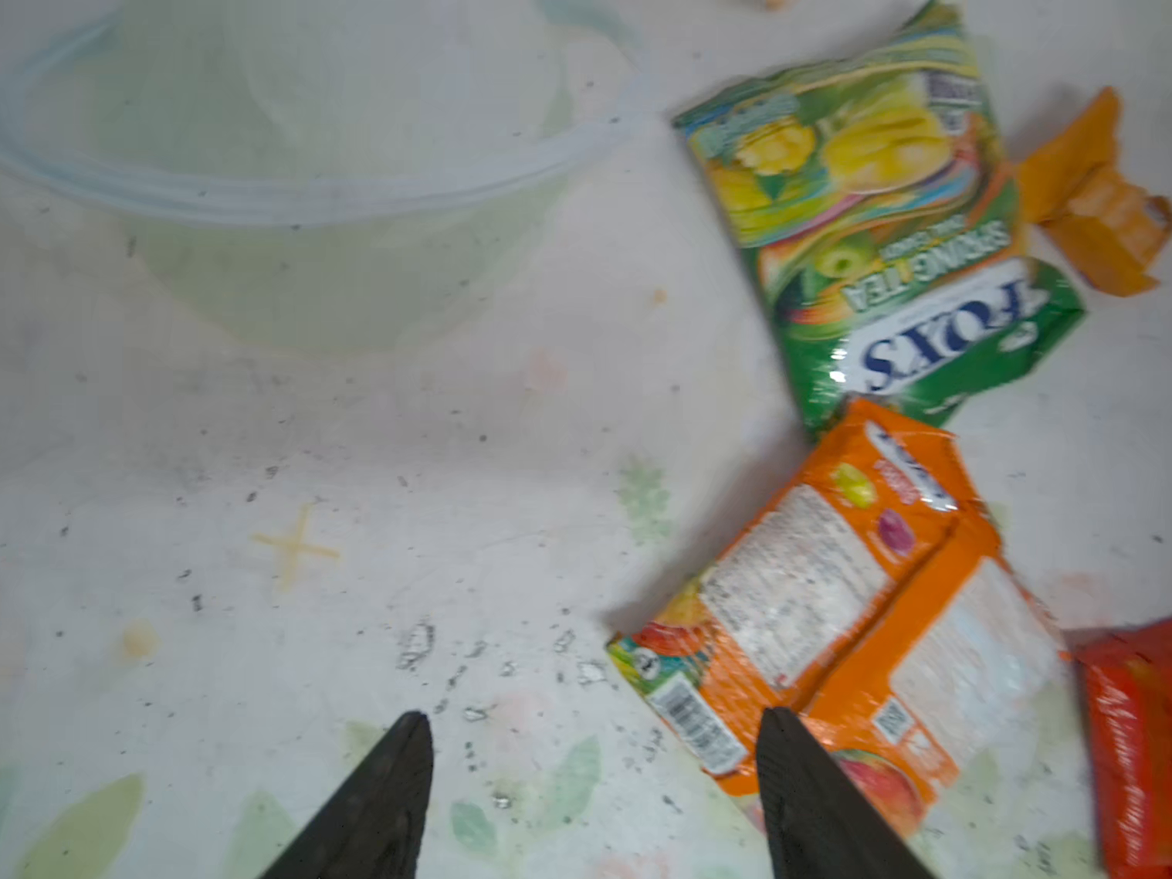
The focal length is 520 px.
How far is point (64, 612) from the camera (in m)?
0.194
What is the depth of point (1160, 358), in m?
0.249
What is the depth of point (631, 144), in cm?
23.6
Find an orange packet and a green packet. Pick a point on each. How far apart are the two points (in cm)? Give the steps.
Orange packet: pixel (1109, 226), depth ≈ 23.3 cm
Green packet: pixel (857, 168), depth ≈ 20.8 cm
Difference in the image plane ≈ 12.6 cm
Depth difference = 23.3 - 20.8 = 2.5 cm
Distance = √(difference in the image plane² + depth difference²) = √(12.6² + 2.5²) = 12.8 cm
